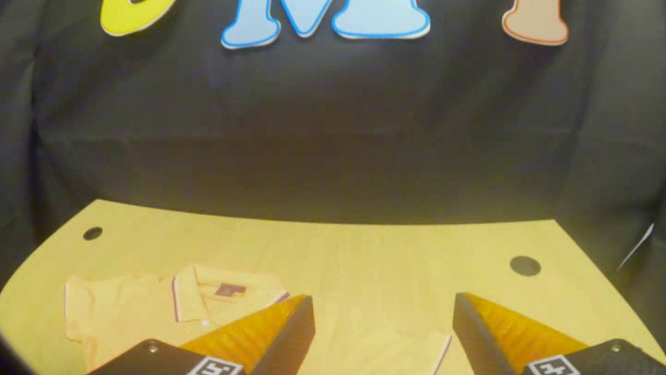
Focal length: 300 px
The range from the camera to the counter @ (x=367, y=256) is 0.457 m.
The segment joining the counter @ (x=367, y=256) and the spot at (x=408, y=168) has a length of 0.181 m.
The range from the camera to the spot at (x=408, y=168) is 0.489 m.
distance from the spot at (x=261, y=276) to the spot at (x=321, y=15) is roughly 0.462 m
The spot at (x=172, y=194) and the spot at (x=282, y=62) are 0.396 m apart.
